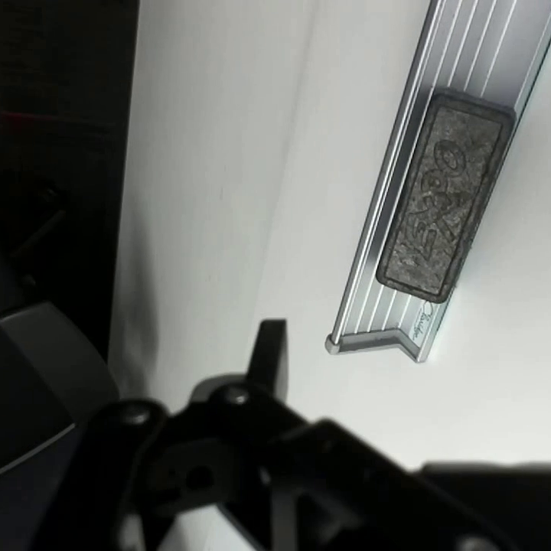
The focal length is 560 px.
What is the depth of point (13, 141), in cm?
131.8
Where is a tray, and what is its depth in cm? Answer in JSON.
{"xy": [373, 306], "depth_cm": 41.8}
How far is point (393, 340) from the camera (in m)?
0.433
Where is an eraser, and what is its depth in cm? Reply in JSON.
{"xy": [445, 200], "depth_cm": 34.8}
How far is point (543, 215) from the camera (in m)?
0.351
